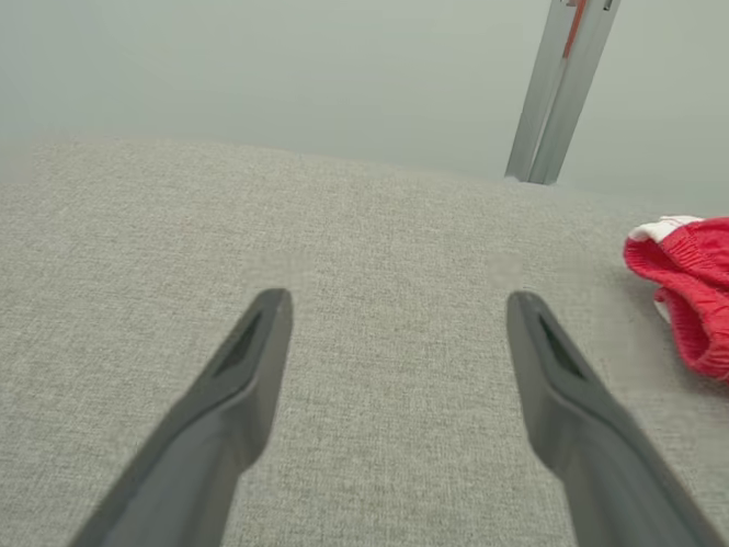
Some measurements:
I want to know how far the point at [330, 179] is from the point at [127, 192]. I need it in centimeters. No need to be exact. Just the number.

14

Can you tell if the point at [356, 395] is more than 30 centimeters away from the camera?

no

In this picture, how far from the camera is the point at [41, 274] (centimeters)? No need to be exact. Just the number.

27

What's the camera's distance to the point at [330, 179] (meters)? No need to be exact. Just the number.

0.39

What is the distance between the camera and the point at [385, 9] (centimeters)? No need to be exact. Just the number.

64

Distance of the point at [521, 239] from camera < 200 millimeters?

no

